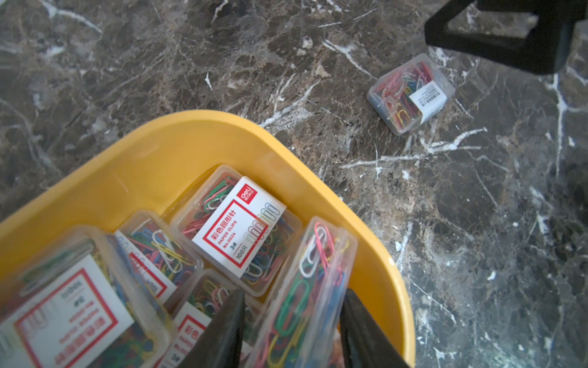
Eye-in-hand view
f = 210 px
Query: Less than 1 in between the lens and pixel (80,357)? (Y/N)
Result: N
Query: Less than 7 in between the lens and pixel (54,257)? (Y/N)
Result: Y
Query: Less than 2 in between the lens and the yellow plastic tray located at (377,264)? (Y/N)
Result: N
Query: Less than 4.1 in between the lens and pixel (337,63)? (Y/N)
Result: N
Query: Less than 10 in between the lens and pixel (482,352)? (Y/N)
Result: Y
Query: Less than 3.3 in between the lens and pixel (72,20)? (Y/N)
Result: N
